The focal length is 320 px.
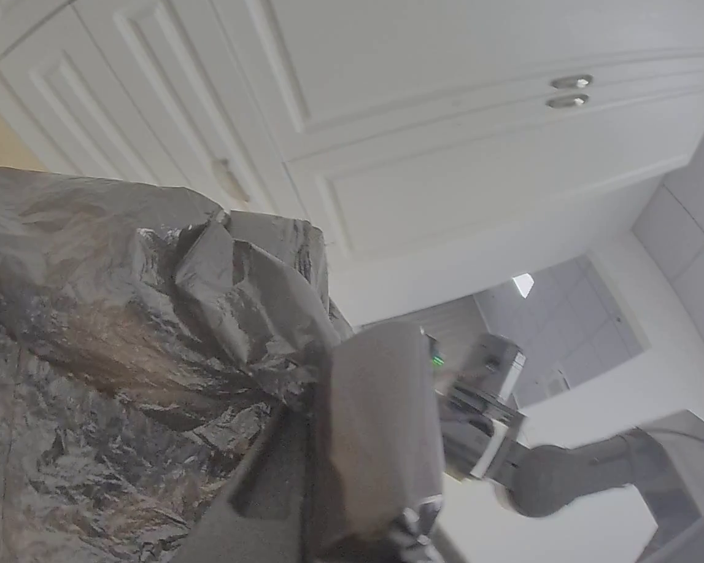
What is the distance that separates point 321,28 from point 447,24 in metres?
0.20

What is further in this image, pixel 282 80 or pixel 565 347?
pixel 565 347

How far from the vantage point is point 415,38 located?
15.49 inches

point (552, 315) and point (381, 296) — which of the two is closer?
point (381, 296)

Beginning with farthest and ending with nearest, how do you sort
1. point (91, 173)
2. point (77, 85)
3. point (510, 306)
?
point (510, 306) → point (91, 173) → point (77, 85)

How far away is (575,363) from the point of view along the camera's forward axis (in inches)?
135.22

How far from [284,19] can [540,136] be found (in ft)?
1.89

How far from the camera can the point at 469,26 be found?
38.5cm

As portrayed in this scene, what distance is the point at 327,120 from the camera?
0.49 m

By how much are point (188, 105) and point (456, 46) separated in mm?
442

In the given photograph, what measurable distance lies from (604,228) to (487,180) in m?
2.08

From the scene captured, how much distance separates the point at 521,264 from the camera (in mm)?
2165

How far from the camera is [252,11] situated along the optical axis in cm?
31.5

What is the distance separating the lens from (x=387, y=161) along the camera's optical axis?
1.944 feet

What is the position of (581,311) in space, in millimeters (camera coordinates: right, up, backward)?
(2570, -407, -3197)

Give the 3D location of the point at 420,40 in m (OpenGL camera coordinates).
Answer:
(0.115, 0.360, -0.397)

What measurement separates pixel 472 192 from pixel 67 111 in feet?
2.77

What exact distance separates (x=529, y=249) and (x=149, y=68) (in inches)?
87.76

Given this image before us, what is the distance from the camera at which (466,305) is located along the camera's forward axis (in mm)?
6035

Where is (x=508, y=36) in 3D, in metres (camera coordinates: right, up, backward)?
(0.273, 0.390, -0.404)

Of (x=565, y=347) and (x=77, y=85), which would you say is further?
(x=565, y=347)

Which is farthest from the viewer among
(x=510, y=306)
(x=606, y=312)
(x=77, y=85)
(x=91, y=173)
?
(x=510, y=306)

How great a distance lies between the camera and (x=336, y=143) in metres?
0.54
